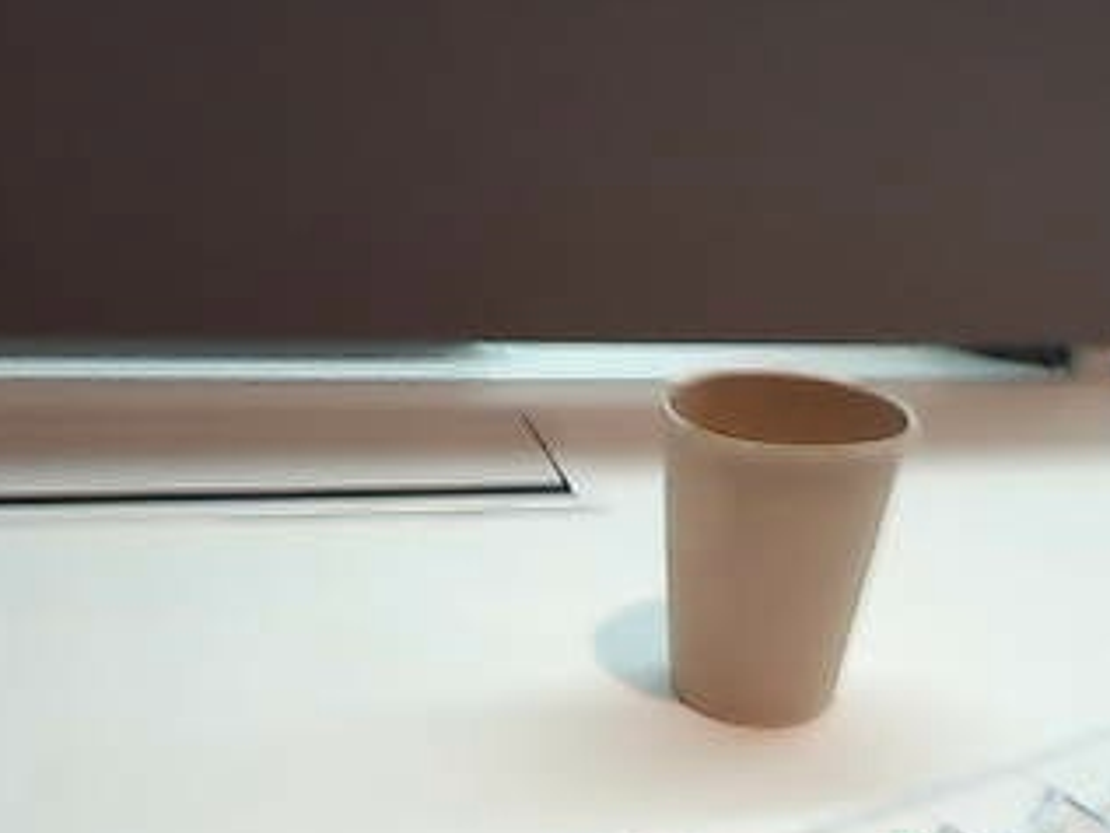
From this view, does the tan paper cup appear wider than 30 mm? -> yes
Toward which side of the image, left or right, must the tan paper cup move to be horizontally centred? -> left
